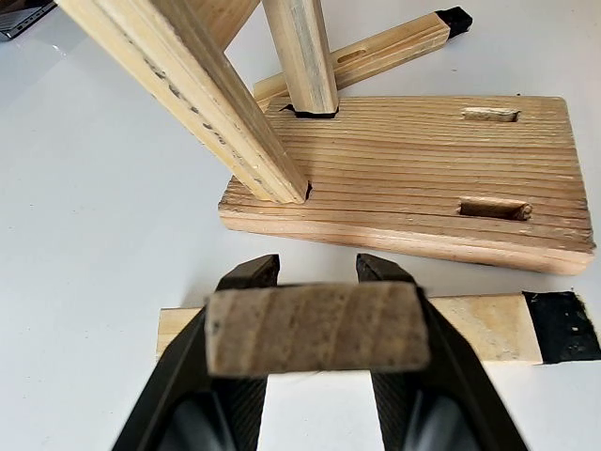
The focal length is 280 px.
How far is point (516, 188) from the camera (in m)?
0.167
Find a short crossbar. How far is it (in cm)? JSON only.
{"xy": [318, 328], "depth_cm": 5.7}
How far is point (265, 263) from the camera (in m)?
0.089
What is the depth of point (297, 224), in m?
0.187
